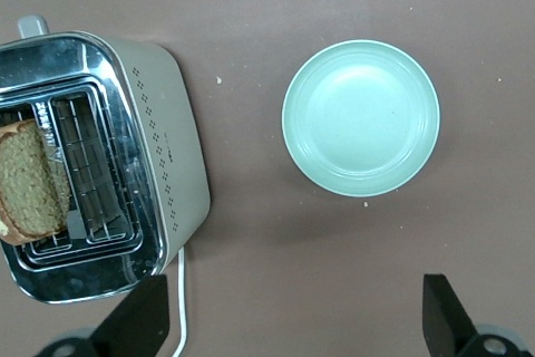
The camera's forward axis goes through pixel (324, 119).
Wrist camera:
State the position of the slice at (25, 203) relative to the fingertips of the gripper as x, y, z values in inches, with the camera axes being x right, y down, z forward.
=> -9.7, 0.4, 8.0
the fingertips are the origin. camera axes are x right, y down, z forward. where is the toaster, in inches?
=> -7.2, -3.2, 8.5
